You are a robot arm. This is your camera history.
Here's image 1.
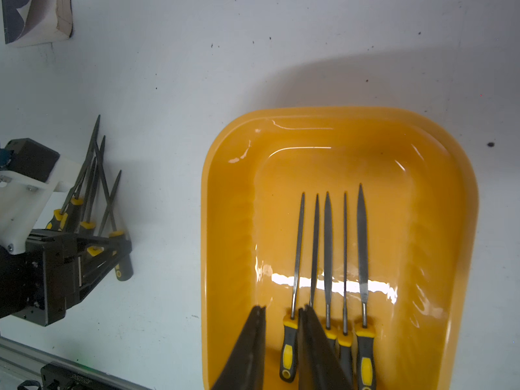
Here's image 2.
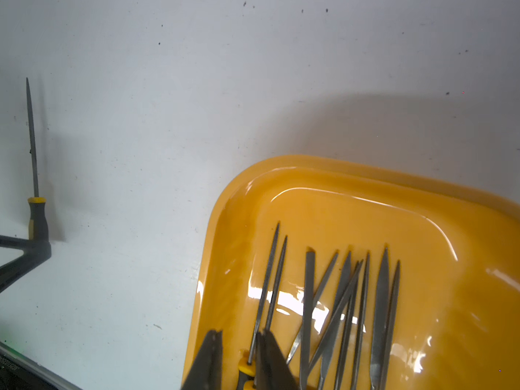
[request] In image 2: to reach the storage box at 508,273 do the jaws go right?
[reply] Yes
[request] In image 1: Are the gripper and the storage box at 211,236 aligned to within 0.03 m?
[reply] No
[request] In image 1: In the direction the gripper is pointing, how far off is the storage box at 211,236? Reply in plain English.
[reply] I'd say 0.076 m.
